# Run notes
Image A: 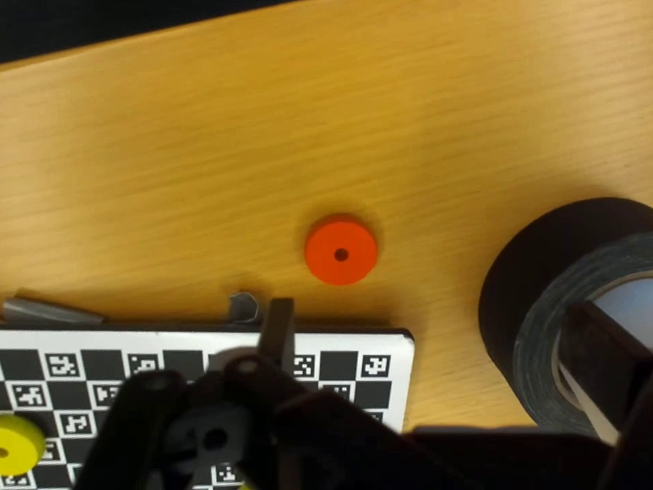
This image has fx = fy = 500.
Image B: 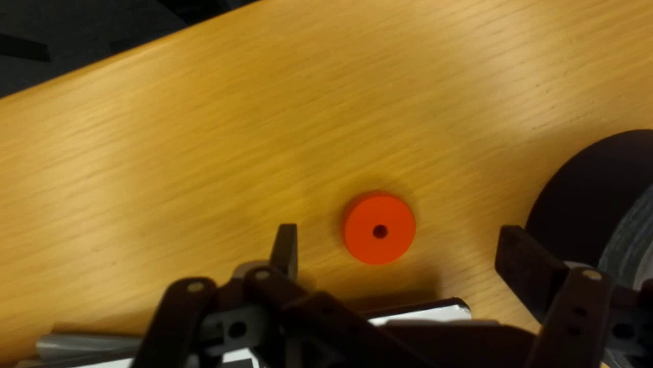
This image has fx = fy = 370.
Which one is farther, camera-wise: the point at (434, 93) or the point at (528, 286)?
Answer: The point at (434, 93).
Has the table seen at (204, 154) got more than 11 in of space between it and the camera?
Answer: No.
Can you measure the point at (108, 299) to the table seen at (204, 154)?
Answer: 3.4 in.
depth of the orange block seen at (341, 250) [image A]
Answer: 10.0 in.
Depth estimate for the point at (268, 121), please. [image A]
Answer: 9.2 in.
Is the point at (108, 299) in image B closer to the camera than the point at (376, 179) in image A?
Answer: Yes.
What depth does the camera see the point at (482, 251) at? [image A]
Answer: 10.4 in.
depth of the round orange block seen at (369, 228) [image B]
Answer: 7.1 in.
